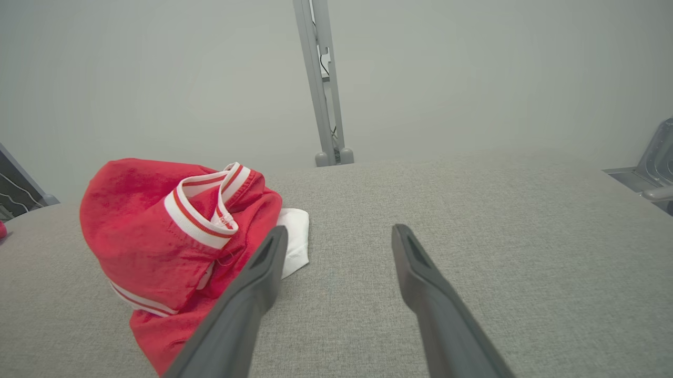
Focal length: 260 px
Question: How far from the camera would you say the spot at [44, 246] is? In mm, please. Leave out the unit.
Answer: 357

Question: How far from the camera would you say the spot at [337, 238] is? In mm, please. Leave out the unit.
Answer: 272

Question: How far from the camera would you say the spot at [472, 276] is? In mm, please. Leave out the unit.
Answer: 216

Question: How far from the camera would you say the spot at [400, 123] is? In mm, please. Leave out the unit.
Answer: 714

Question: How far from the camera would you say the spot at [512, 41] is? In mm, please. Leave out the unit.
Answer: 592

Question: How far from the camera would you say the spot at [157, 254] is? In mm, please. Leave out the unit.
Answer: 177

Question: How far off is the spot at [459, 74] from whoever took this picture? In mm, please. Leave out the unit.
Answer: 638

